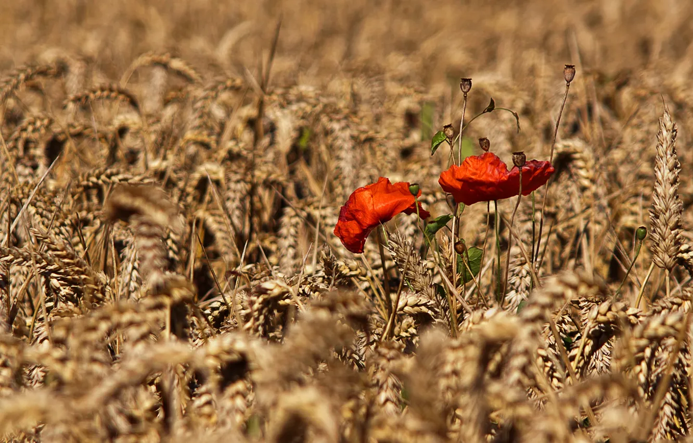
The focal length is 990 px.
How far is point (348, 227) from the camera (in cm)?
54.9
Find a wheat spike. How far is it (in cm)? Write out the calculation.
Position in the image: (667, 198)
Edges: (665, 269), (667, 109)
Size in the image = sqrt((667 - 665)^2 + (269 - 109)^2) = 160 px
Actual size ≈ 8.8 cm
Distance from the camera = focal length * actual size / size in the image = 990 * 8.8 / 160 = 54.5 cm
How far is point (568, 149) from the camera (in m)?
0.709
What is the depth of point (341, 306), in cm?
45.3
